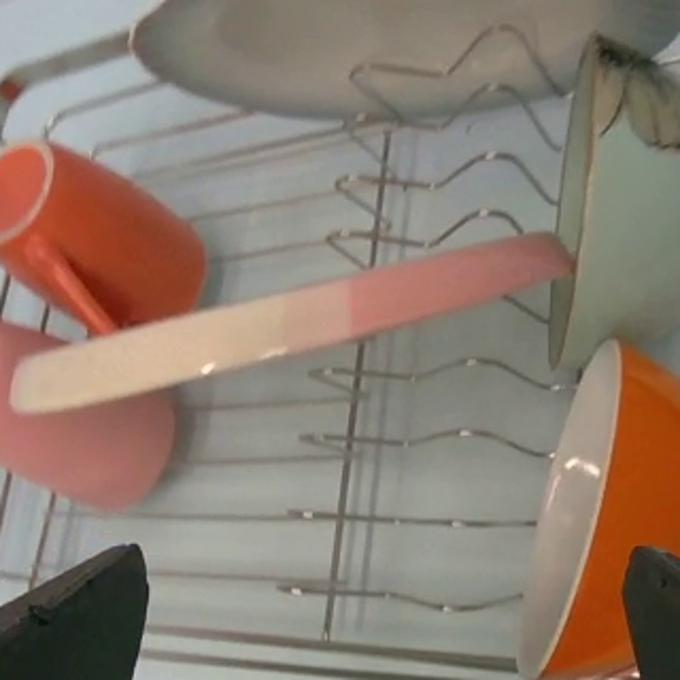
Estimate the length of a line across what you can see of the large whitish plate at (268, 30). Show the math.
Real span ~ 19.4 cm
Opposite edges: (130, 37), (674, 37)
Apparent span = 674 - 130 = 544 px
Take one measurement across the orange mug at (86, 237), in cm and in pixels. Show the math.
Real span ~ 7.3 cm
Opposite edges: (45, 297), (127, 180)
Apparent span = sqrt((127 - 45)**2 + (297 - 180)**2) = 143 px
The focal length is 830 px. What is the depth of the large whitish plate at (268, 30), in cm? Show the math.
Depth = focal length * real span / apparent span = 830 * 19.4 / 544 = 29.6 cm
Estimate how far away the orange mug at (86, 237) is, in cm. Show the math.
Depth = focal length * real span / apparent span = 830 * 7.3 / 143 = 42.4 cm
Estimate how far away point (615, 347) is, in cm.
26.6
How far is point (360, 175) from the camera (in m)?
0.470
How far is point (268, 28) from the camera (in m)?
0.313
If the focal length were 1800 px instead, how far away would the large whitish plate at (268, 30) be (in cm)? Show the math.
Depth = focal length * real span / apparent span = 1800 * 19.4 / 544 = 64.2 cm
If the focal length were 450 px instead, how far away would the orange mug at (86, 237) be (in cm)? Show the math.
Depth = focal length * real span / apparent span = 450 * 7.3 / 143 = 23.0 cm
